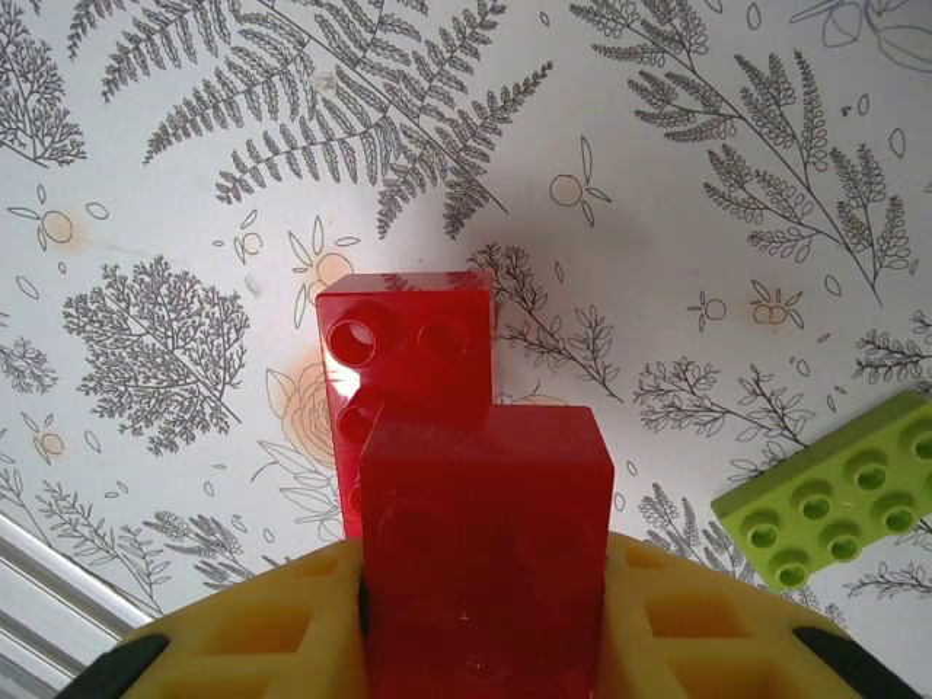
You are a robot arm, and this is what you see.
Question: To move the green brick at column 855, row 488 toward the middle of the image, do I slide it right or left? Format: JSON
Answer: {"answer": "left"}

Question: Which way should the green brick at column 855, row 488 slide to reach the nearer side edge of the photo, left or right? Format: JSON
Answer: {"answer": "right"}

